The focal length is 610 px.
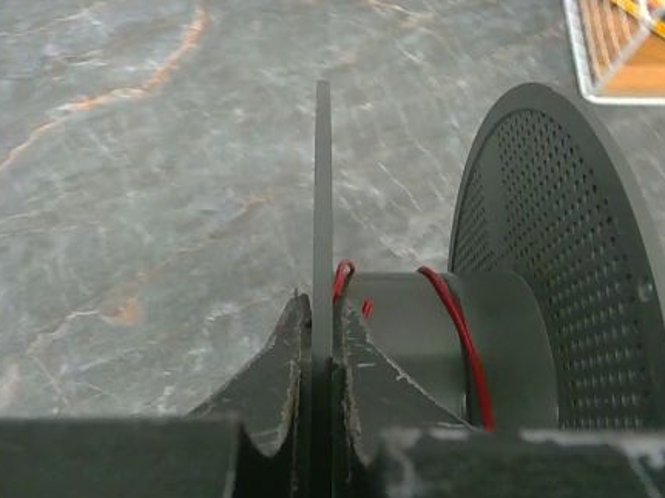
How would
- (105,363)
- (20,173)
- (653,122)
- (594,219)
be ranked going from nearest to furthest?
(594,219) < (105,363) < (20,173) < (653,122)

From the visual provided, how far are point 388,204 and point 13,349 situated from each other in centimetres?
24.4

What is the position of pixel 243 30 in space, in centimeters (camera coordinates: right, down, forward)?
(-6.4, -15.6, 42.6)

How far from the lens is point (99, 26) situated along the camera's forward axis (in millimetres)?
424

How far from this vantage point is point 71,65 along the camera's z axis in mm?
414

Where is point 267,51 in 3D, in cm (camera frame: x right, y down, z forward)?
(-4.6, -13.9, 42.2)

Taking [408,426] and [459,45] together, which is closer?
[408,426]

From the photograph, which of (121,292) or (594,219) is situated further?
(121,292)

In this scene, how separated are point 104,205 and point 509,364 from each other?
0.292m

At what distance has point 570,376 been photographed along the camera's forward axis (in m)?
0.166

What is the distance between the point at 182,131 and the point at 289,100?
74 millimetres

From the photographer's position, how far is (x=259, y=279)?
373 mm

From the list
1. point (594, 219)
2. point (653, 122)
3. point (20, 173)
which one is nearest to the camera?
point (594, 219)

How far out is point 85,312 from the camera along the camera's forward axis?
364 mm

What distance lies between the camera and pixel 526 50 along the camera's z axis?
42.9 cm

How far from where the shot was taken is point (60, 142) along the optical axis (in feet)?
1.301

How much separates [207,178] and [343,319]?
283 millimetres

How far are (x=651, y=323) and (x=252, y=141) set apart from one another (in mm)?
308

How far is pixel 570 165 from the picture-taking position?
0.165 m

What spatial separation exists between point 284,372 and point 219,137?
32.3cm

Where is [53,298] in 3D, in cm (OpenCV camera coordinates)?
(-16.9, 3.0, 36.6)

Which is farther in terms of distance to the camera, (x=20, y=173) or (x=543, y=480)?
(x=20, y=173)

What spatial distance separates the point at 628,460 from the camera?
3.3 cm
